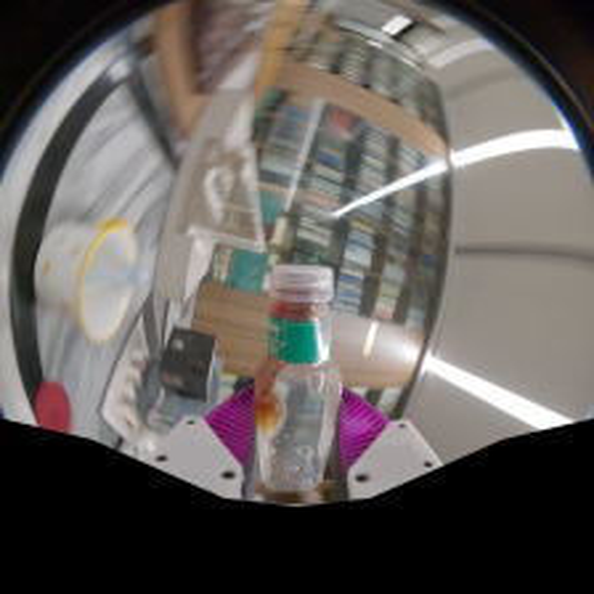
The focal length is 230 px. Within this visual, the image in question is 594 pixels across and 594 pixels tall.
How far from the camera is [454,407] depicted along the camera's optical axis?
2.02 meters

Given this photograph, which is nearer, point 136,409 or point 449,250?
point 136,409

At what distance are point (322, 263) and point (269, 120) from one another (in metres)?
1.59

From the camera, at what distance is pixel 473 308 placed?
7.033 feet

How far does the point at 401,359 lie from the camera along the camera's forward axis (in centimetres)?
251.9

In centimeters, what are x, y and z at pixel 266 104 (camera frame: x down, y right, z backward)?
(-202.3, -32.7, -179.2)

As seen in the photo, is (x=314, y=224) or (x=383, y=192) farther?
(x=383, y=192)

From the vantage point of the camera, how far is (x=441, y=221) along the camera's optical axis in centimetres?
247.0

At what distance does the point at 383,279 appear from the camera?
2310 mm

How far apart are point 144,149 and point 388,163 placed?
8.732ft

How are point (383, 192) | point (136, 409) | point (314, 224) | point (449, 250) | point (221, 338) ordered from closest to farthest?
1. point (136, 409)
2. point (221, 338)
3. point (314, 224)
4. point (383, 192)
5. point (449, 250)

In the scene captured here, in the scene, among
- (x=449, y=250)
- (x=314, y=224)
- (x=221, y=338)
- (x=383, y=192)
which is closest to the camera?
(x=221, y=338)

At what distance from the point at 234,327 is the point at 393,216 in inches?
78.01

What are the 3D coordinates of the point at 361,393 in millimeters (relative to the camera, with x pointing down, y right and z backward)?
(1112, 736, -2414)

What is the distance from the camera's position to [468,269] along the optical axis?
2.28m

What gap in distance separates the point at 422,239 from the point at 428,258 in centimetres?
23.5

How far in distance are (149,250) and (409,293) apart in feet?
8.43

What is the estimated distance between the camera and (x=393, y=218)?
7.429 feet

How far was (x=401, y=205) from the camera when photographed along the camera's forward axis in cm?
227.5

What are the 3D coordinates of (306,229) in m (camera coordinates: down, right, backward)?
(-0.608, 0.080, -2.050)

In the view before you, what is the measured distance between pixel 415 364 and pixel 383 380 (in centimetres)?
53.3

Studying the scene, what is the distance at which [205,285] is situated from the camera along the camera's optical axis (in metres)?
1.88

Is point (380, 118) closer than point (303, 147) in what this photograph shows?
No
